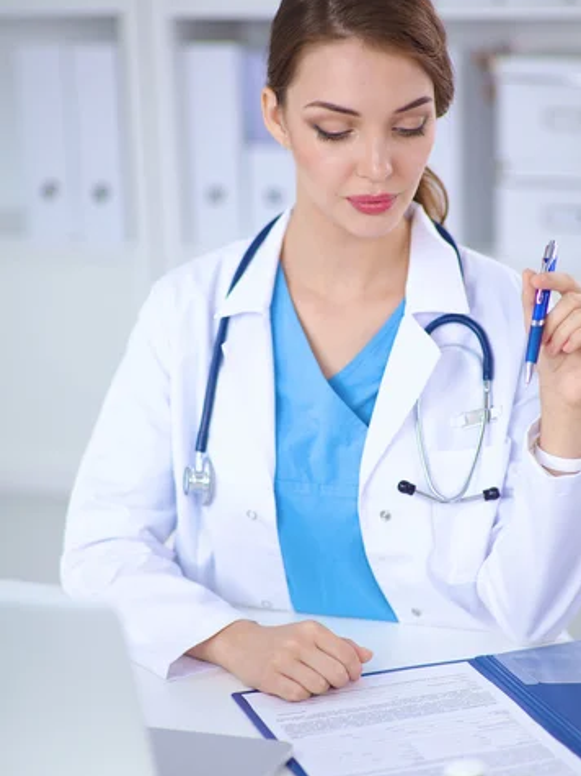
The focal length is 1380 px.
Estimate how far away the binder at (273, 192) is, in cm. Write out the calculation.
Endpoints: (256, 143), (259, 228)
True size: about 20.5 cm
Apparent size = sqrt((259 - 256)^2 + (228 - 143)^2) = 85 px
Distance from the camera = focal length * true size / apparent size = 1380 * 20.5 / 85 = 332.8 cm
